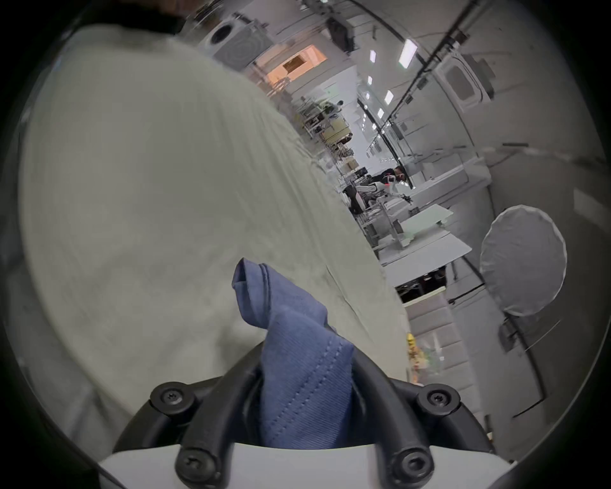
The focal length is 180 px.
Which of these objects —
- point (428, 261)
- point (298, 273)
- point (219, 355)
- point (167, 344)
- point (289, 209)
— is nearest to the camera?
point (167, 344)

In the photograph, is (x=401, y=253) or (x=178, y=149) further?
(x=401, y=253)

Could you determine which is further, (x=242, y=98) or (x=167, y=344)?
(x=242, y=98)

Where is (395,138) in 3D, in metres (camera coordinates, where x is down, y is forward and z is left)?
(-4.318, 5.875, -3.613)

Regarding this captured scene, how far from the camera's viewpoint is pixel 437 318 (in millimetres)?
987

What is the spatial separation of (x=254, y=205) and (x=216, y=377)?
0.919 ft

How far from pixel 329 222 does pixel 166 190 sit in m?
0.543

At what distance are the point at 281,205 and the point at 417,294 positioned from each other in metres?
4.732

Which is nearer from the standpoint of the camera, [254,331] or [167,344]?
[167,344]

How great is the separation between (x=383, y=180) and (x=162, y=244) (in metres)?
4.595

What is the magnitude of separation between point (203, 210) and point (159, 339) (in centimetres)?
16.9

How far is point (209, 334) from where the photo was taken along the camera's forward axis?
15.2 centimetres

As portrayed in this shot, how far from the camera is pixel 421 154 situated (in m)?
5.845

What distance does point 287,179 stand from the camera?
0.530 metres

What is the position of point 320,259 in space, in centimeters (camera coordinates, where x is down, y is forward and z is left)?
(3.5, 44.3, -3.6)

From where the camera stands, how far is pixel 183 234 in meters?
0.177

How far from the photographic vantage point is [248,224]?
0.935ft

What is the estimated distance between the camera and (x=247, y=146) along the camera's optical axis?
409 millimetres

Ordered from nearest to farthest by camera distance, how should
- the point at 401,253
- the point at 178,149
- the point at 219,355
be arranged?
the point at 219,355 → the point at 178,149 → the point at 401,253

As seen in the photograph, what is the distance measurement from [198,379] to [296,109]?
723.4 centimetres

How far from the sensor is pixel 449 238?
2859 millimetres

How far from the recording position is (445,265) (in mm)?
2379

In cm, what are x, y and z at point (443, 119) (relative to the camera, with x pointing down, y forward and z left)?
(-489.8, 452.7, -534.1)
